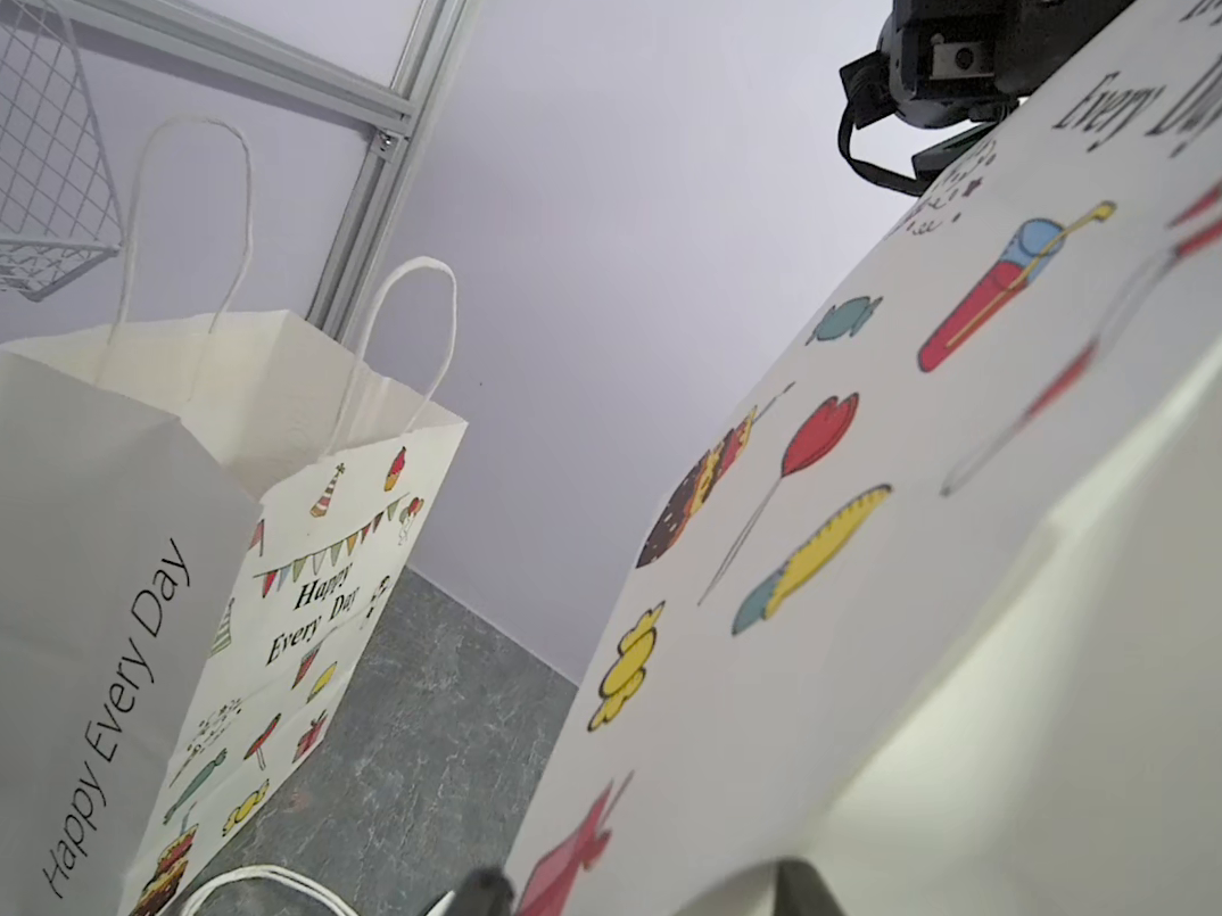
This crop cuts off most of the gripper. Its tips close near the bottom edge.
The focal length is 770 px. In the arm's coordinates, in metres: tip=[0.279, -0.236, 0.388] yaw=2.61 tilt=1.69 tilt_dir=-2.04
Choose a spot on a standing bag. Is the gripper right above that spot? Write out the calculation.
Standing bag: pixel (137, 628)
Spot straight below the gripper: below the picture
Error right in the picture: about -0.156 m
Error up in the picture: about 0.231 m
Picture right, in the arm's axes = (cos(yaw), sin(yaw)) = (cos(2.61), sin(2.61)) = (-0.862, 0.507)
Picture up, in the arm's axes = (-sin(yaw), cos(yaw)) = (-0.507, -0.862)
Move = error right * picture right + error up * picture up = -0.156 * (-0.862, 0.507) + 0.231 * (-0.507, -0.862) = (0.017, -0.278) m
Goal = tip + move = (0.279, -0.236) + (0.017, -0.278) = (0.296, -0.514) m
Length of the move = sqrt(0.017^2 + (-0.278)^2) = 0.279 m
Lined up (within 0.02 m)? 0.279 >= 0.02, so no
